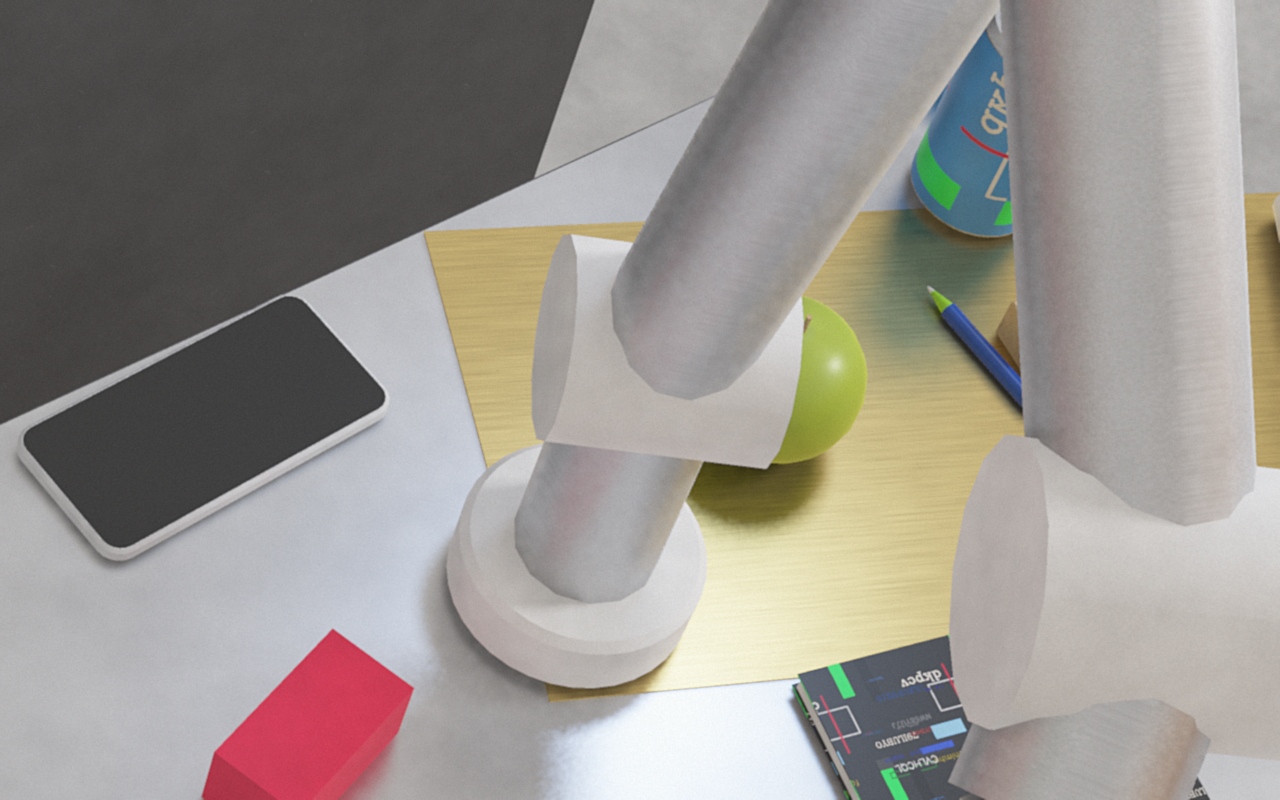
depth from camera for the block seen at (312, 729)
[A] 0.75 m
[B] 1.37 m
[B] 1.37 m
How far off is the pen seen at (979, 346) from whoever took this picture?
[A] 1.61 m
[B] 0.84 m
[A] 1.61 m
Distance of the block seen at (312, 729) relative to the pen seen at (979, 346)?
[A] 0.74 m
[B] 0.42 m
[B] 0.42 m
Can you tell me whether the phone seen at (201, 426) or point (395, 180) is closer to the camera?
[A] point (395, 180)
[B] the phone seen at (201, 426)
[B] the phone seen at (201, 426)
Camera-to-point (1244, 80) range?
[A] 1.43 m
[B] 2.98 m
[B] 2.98 m
